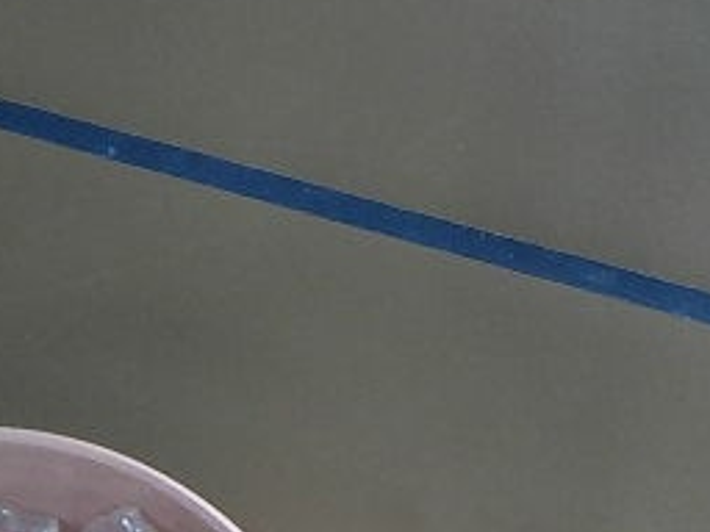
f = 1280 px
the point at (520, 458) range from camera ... 40.4 cm.
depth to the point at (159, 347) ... 43.3 cm.
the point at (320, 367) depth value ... 42.2 cm.
